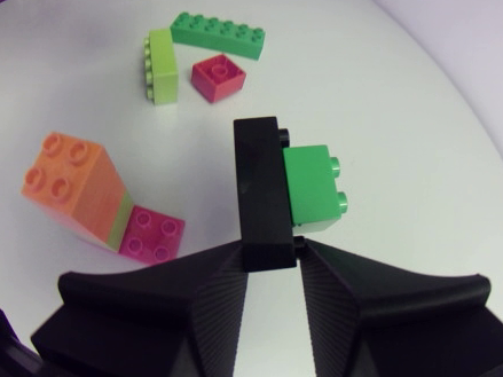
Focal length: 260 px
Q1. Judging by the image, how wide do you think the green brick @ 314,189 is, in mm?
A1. about 22mm

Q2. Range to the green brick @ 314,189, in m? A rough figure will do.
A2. about 0.12m

